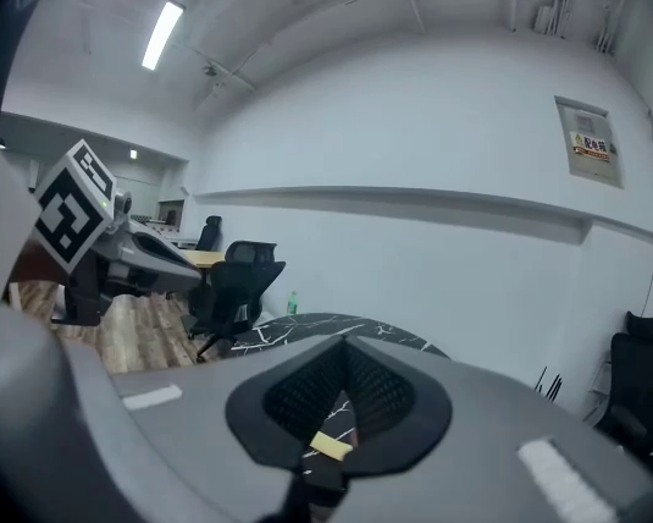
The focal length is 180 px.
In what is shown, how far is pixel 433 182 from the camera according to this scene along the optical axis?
2.758 feet

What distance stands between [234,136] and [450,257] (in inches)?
114.63

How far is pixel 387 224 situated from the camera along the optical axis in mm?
1125

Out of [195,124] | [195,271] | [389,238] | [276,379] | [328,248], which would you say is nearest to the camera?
[276,379]

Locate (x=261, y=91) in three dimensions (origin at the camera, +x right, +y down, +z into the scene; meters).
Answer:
(-0.948, -2.273, 1.868)

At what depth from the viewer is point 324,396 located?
0.096 metres

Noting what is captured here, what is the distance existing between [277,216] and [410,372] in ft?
5.901

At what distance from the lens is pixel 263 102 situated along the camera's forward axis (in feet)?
5.943

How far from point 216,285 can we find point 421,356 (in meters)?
1.214

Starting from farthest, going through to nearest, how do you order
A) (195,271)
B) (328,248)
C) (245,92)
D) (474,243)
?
(245,92) → (328,248) → (474,243) → (195,271)

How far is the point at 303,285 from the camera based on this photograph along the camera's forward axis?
1532 mm

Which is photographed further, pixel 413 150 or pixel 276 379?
pixel 413 150

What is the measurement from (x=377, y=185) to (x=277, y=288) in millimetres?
1264

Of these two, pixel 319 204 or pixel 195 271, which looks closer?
pixel 195 271

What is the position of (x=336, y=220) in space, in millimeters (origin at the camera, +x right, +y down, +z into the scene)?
(71, -306, 1349)

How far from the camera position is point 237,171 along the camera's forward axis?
2.011 m

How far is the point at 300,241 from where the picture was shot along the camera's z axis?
5.083ft

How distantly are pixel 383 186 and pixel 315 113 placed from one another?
99.6 cm

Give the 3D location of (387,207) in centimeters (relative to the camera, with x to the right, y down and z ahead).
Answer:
(39.6, -35.4, 112.4)

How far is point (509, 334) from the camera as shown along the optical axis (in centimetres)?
71.0

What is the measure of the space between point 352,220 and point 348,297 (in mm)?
548

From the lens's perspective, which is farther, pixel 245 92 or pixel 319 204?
pixel 245 92

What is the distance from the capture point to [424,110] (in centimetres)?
82.3
